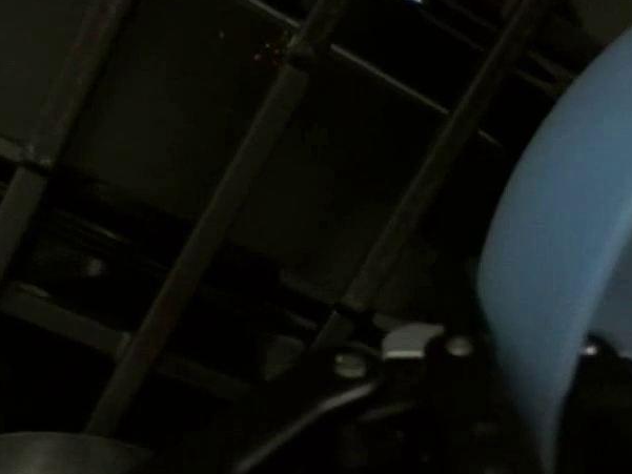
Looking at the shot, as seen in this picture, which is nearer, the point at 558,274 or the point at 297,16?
the point at 558,274

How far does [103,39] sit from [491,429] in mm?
152

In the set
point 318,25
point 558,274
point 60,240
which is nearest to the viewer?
point 558,274

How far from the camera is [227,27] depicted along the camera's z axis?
24.2 cm

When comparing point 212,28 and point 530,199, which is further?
point 212,28

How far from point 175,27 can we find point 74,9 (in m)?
0.030

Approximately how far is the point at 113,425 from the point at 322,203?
10.0 cm

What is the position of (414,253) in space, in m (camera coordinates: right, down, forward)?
(0.034, 0.006, 0.267)

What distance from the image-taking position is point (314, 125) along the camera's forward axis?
258 millimetres

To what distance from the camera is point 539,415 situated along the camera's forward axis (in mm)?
118

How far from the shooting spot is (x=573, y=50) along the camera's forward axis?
9.60 inches

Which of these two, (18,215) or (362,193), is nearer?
(18,215)

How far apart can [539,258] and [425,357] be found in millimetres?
27

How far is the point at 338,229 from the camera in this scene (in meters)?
0.272

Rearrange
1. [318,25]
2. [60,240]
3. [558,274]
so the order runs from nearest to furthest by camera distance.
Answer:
[558,274] → [318,25] → [60,240]

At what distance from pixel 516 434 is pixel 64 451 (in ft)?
0.554

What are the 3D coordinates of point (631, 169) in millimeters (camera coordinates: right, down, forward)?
(49, -10, 118)

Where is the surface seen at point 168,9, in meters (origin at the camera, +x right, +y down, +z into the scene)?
(-0.045, -0.070, 0.238)

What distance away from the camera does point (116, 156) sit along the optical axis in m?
0.252

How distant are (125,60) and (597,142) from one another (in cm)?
15.9

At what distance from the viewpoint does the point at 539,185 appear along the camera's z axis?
0.144 metres

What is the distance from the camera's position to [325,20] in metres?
0.209

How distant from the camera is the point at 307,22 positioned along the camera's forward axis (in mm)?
210
